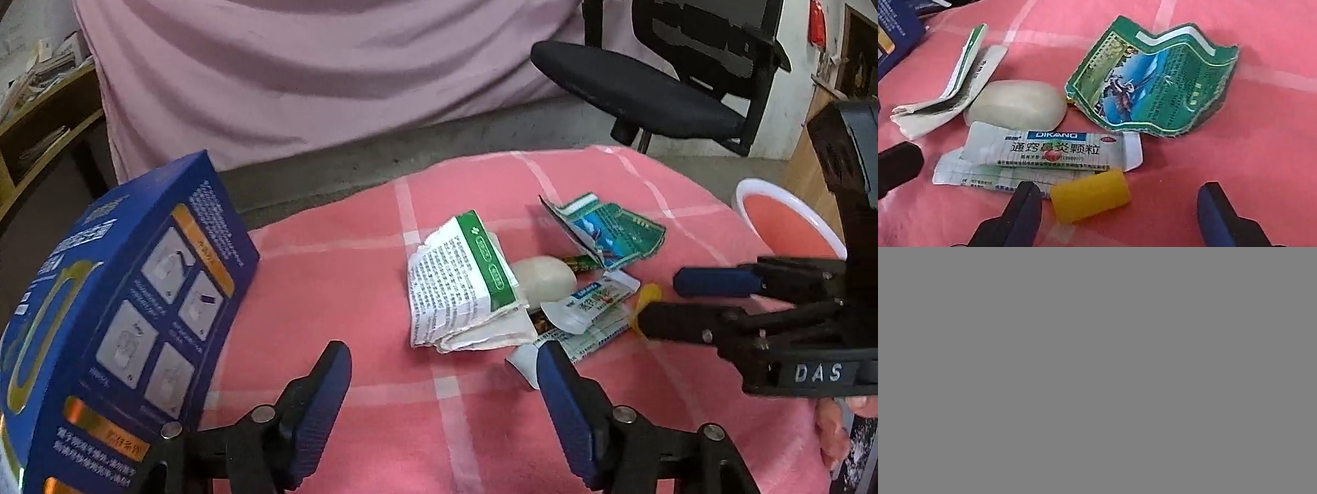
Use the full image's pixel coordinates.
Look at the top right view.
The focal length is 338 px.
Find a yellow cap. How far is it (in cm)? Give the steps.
Position in the image: (1089, 196)
Opposite edges: (1052, 208), (1128, 186)
Size in the image = √((1128 − 1052)² + (208 − 186)²) = 79 px
Actual size ≈ 3.0 cm
Depth = focal length × actual size / size in the image = 338 × 3.0 / 79 = 12.8 cm
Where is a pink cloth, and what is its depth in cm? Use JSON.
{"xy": [1309, 120], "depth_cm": 12.9}
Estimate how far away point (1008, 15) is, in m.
0.242
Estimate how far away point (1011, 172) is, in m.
0.143
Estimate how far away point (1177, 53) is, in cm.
15.8
